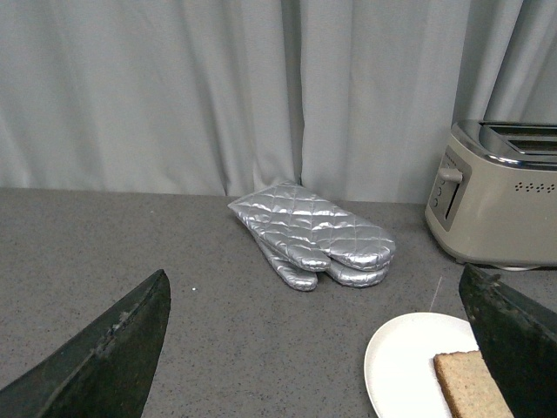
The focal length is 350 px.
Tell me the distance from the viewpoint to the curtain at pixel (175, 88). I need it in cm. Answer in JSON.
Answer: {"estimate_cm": 59.3}
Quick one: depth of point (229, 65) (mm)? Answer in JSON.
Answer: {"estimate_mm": 584}
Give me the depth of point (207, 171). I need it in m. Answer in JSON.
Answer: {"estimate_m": 0.683}
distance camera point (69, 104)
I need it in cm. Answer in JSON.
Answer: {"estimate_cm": 62.0}
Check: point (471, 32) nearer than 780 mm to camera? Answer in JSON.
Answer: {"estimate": true}
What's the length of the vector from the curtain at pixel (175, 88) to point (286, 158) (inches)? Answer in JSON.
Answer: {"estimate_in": 9.1}
